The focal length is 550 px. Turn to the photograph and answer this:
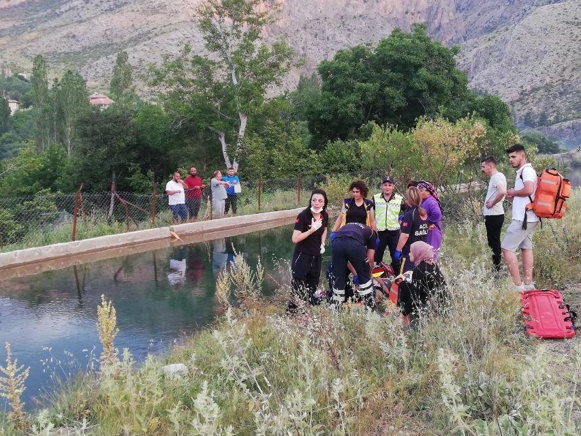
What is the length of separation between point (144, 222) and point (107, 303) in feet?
26.7

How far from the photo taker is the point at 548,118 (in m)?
75.1

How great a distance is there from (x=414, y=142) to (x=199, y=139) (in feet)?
67.5

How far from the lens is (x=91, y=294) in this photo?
910 centimetres

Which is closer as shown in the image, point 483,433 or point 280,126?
point 483,433

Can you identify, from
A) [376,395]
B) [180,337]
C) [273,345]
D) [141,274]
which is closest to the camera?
[376,395]

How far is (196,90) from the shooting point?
104ft

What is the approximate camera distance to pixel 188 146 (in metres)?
34.6

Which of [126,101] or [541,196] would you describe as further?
[126,101]

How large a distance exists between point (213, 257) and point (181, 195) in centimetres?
378

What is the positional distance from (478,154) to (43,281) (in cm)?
1290

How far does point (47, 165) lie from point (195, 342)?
3992 centimetres

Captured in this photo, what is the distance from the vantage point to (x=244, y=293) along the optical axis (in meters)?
6.61

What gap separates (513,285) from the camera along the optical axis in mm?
6344

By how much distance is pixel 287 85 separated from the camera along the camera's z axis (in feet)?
135

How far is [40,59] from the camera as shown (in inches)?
2639

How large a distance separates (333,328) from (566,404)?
2100 mm

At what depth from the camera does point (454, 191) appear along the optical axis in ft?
50.2

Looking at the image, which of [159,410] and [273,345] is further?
[273,345]

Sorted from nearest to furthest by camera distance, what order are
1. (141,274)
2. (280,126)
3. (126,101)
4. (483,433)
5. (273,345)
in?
(483,433), (273,345), (141,274), (280,126), (126,101)

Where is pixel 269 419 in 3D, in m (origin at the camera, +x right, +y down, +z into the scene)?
(-0.12, 1.13, 3.12)

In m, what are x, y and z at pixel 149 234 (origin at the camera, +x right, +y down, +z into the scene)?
(-3.56, 0.42, 14.31)

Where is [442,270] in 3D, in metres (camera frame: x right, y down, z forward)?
(1.44, 0.49, 5.17)
